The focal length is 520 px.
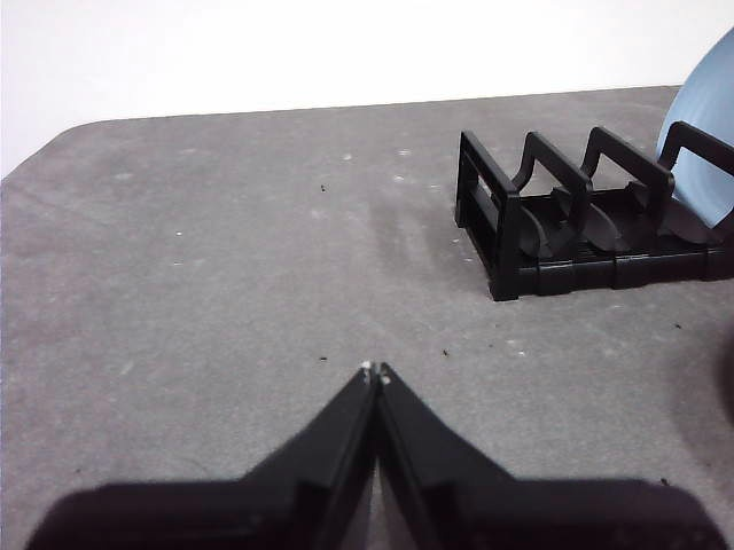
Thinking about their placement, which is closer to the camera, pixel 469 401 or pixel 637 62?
pixel 469 401

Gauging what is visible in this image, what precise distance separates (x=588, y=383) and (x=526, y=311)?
68 mm

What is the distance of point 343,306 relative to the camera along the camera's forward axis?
13.76 inches

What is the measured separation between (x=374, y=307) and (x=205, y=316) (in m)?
0.112

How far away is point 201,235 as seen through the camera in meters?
0.438

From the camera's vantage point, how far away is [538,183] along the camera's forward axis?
0.508 metres

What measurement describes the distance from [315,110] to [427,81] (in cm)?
16.4

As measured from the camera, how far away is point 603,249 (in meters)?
0.362

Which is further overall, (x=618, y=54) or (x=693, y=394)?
(x=618, y=54)

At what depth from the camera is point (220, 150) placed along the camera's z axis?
60.7 centimetres

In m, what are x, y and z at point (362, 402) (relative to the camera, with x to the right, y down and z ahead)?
(-0.003, 0.026, 0.105)

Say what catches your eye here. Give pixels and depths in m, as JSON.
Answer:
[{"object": "plate rack", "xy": [574, 219], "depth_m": 0.345}]

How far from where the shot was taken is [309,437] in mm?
91

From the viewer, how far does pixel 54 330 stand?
33.8 cm

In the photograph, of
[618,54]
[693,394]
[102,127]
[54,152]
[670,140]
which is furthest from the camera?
[618,54]

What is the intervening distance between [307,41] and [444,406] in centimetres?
58.9

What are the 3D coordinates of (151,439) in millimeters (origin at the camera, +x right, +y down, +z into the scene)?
(-112, 82, 263)

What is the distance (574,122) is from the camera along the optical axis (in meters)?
0.651
